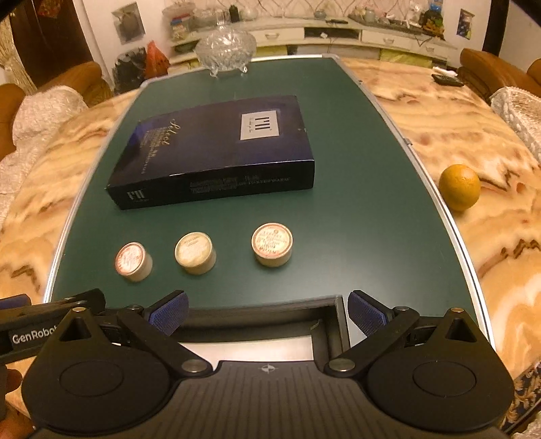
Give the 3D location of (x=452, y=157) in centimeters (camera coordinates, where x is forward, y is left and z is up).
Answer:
(36.3, -34.3, 13.9)

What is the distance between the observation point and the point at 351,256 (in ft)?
0.878

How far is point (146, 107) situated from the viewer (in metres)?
0.512

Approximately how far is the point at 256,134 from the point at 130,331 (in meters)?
0.296

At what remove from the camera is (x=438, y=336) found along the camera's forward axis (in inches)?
2.39

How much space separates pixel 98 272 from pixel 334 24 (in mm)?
2098

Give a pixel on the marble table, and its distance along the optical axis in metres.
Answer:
[456,128], 0.417 metres

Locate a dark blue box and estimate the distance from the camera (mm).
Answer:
(216, 152), 303 mm

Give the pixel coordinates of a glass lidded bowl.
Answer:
[225, 47]

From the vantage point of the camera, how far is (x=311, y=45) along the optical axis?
153.7 centimetres

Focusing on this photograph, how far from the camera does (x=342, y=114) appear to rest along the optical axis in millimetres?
415

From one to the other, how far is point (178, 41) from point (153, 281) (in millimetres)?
1948

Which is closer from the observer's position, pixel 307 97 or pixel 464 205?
pixel 464 205

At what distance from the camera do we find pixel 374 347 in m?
0.064

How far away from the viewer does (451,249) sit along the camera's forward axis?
25.6 cm

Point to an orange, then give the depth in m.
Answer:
(460,187), 0.262 m

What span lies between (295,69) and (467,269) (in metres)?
0.586

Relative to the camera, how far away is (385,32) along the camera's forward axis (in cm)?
136.6

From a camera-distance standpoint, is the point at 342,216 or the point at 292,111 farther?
the point at 292,111

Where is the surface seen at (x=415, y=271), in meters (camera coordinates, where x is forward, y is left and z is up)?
(0.249, -0.166, -0.044)

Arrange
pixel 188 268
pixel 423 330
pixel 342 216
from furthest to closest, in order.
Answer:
1. pixel 342 216
2. pixel 188 268
3. pixel 423 330
